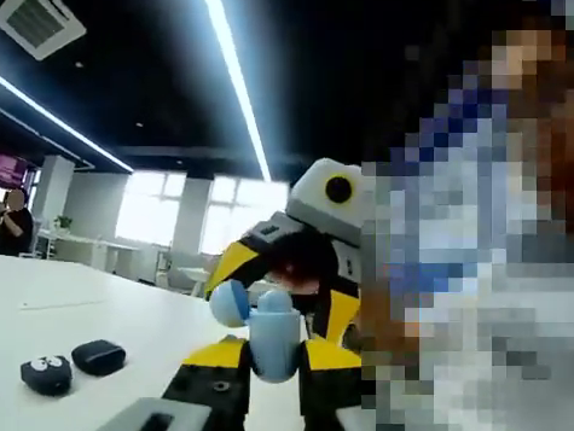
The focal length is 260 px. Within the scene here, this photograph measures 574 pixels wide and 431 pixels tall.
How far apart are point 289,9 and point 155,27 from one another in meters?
1.149

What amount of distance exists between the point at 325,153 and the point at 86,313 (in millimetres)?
3813

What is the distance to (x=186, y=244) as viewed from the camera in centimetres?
451.4

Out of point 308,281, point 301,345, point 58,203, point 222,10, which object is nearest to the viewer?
point 301,345

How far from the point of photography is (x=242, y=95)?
7.696 ft

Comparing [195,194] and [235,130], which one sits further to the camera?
[195,194]

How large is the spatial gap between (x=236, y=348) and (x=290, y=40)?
2.407 metres

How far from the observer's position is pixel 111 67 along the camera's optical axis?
6.193ft

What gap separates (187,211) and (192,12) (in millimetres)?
3815

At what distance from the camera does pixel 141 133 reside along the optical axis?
338.0 cm

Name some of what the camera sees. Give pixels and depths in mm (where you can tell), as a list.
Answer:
- light blue earbud case (273, 339): 98 mm
- person (11, 223)

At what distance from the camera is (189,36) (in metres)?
1.710

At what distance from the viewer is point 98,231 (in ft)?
14.221

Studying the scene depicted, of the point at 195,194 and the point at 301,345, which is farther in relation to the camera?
the point at 195,194

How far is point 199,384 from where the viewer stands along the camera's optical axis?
0.217ft

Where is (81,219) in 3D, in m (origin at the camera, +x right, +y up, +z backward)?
(-4.601, -0.057, -4.355)

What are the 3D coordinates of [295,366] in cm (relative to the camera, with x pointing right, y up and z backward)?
(0.4, -6.5, -9.7)

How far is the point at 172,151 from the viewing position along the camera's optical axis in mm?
3954
